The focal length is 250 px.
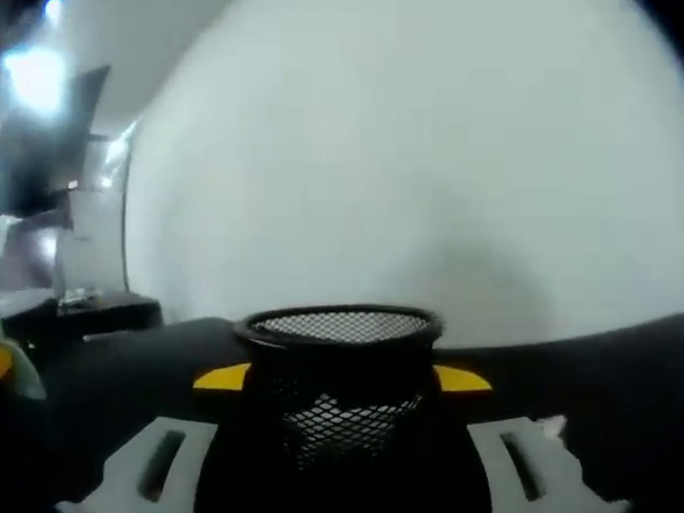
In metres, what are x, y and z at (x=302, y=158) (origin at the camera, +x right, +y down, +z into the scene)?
(-0.075, -0.186, 0.436)

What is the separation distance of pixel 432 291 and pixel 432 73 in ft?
1.138

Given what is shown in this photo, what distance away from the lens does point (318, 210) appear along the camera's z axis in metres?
0.426

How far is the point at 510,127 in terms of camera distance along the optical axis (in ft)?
0.813

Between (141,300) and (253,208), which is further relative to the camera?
(141,300)

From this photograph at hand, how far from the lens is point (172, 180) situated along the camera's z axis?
0.786m

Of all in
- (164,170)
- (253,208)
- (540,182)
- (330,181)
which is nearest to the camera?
(540,182)

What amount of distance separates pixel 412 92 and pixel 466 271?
0.287 meters

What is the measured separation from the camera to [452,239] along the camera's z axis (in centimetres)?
31.5

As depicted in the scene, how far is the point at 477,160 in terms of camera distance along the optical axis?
0.282 m

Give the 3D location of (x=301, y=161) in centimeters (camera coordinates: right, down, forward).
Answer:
(-7.7, -18.0, 43.8)

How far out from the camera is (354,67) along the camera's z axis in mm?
360

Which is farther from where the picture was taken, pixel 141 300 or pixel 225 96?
pixel 141 300

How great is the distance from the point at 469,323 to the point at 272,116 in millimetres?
558

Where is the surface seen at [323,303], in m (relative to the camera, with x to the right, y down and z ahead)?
(-0.034, 0.086, 0.441)

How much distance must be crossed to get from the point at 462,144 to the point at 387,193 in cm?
13.8

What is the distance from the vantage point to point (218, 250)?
61.4 cm

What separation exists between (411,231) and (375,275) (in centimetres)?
9.0

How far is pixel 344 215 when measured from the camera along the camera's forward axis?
401 mm

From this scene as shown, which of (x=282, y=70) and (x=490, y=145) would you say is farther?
(x=282, y=70)

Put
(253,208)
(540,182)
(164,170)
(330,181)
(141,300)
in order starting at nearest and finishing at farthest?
(540,182)
(330,181)
(253,208)
(164,170)
(141,300)

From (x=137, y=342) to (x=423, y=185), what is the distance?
2.133 feet

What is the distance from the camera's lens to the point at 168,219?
0.813 metres
